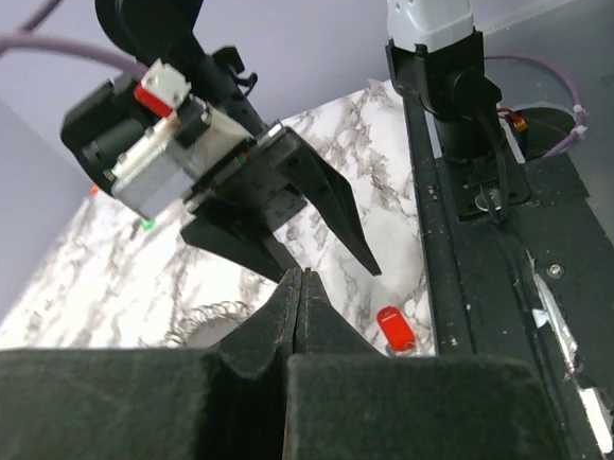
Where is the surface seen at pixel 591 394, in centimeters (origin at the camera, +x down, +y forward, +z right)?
(10.8, 26.3, 18.6)

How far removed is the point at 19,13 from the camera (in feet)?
2.280

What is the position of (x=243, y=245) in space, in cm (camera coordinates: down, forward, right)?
(1.0, 27.4, -4.1)

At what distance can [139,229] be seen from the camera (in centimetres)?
70.9

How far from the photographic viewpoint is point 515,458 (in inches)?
1.11

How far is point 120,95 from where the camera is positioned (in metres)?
0.281

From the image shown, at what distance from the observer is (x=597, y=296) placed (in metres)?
0.300

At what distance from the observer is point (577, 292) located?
1.015 feet

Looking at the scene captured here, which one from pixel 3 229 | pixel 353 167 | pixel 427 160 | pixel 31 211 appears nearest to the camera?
pixel 427 160

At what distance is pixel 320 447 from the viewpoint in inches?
1.15

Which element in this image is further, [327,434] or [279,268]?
[279,268]

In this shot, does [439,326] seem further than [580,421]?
Yes

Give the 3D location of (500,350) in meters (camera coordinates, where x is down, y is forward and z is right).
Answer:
(0.092, 0.312, 0.148)

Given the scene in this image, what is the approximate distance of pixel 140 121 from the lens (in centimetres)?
29.3

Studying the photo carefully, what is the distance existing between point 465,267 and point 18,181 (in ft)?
2.736

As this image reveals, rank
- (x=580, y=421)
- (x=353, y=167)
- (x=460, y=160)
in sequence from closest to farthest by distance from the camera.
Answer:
(x=580, y=421) < (x=460, y=160) < (x=353, y=167)

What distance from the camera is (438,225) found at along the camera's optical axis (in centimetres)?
42.4

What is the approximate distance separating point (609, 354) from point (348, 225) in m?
0.198

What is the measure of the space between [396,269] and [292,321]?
1.060 feet

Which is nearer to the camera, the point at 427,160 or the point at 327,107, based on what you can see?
the point at 427,160

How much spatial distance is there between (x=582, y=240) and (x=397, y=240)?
16.6 centimetres

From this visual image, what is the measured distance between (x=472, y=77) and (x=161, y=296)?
0.447 m

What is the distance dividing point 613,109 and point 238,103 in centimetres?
38.3
